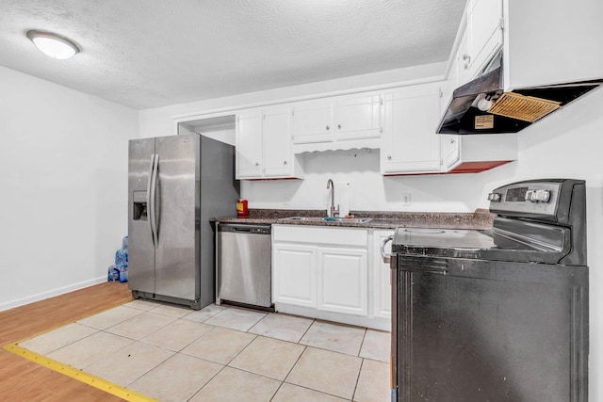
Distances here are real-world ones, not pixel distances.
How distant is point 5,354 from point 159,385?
4.42 feet

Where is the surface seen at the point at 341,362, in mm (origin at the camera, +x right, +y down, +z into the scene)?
(283, 1144, 1895)

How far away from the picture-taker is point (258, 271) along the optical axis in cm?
273

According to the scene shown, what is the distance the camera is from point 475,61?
1444 mm

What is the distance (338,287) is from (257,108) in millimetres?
2134

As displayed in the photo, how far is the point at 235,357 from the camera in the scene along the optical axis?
1.96m

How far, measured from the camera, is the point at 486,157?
167 cm

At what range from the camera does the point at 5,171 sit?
110 inches

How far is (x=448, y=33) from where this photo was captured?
227 centimetres

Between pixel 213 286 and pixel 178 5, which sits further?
pixel 213 286

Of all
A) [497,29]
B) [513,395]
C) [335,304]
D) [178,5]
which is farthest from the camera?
[335,304]

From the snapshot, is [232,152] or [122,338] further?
[232,152]

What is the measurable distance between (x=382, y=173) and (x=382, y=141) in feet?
1.02

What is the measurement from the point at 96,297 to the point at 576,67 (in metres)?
4.23

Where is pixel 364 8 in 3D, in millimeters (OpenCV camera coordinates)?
(457, -1409, 1958)

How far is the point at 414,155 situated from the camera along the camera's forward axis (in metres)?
2.51

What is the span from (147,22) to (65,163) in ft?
7.40

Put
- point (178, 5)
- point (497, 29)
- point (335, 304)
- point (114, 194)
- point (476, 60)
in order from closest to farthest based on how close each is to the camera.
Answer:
1. point (497, 29)
2. point (476, 60)
3. point (178, 5)
4. point (335, 304)
5. point (114, 194)

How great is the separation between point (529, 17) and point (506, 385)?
49.2 inches

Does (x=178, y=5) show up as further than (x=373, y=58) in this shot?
No

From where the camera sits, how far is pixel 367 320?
2.39 m

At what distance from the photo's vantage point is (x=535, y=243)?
975mm

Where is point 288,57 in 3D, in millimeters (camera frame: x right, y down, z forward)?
(-126, -1421, 2662)
